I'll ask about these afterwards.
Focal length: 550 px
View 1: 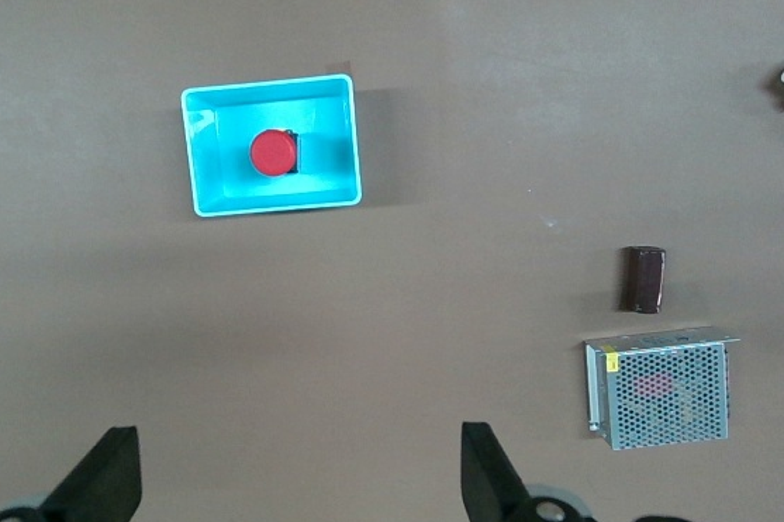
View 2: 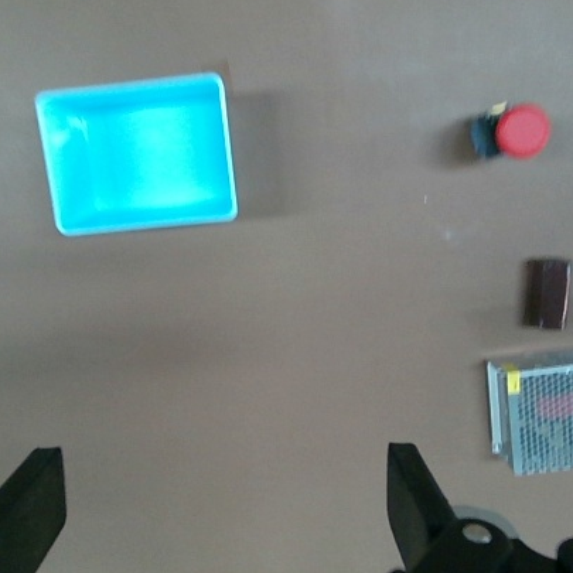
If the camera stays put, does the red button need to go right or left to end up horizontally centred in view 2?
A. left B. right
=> A.
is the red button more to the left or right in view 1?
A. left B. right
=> A.
